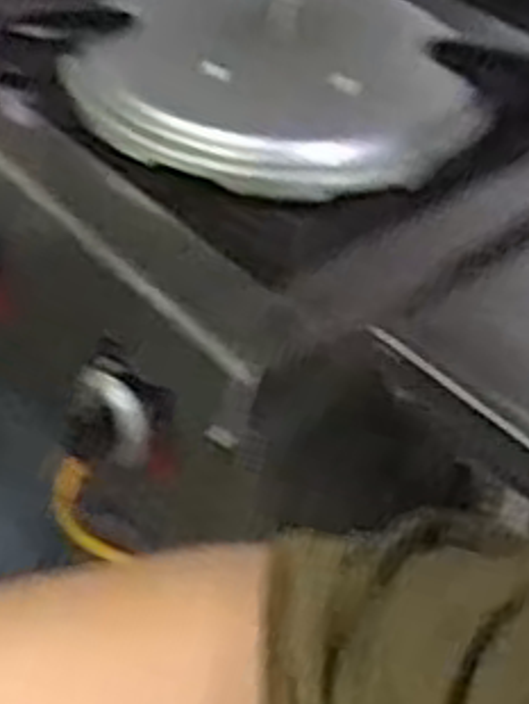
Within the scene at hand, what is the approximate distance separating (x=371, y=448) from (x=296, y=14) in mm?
372

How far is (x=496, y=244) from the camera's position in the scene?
1.01 metres

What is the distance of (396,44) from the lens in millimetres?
1123

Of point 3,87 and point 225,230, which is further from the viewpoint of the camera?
point 3,87

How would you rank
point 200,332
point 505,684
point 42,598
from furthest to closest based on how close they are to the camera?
point 200,332, point 42,598, point 505,684

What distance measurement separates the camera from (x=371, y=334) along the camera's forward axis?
932 millimetres

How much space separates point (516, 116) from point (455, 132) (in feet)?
0.20

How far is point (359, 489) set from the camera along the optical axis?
1032 millimetres

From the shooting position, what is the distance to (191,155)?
1001 millimetres

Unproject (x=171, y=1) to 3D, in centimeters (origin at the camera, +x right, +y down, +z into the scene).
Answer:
(-7.8, -29.7, 111.5)

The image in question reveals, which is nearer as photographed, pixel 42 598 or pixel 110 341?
pixel 42 598

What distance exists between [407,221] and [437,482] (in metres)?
0.20

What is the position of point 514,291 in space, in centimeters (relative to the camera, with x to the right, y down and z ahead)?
(17.9, -4.4, 98.5)

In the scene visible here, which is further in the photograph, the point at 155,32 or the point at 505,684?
the point at 155,32

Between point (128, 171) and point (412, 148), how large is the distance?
220mm

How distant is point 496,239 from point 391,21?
24.2cm

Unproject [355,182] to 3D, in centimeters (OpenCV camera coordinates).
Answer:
(6.9, -12.8, 101.6)

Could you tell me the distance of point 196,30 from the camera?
110.3cm

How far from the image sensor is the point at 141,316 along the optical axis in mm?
982

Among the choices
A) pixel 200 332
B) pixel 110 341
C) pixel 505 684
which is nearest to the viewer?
pixel 505 684

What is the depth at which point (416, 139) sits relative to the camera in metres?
1.05

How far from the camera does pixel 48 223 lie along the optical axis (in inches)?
39.83

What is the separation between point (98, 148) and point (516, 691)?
795mm
